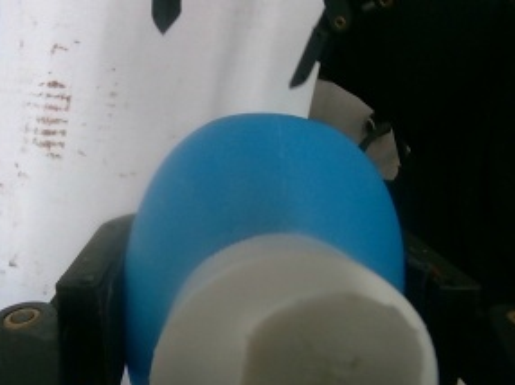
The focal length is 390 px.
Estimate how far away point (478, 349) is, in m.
0.068
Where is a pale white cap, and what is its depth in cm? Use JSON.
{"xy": [294, 351], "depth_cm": 5.1}
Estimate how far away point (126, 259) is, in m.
0.084
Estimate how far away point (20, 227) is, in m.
0.383
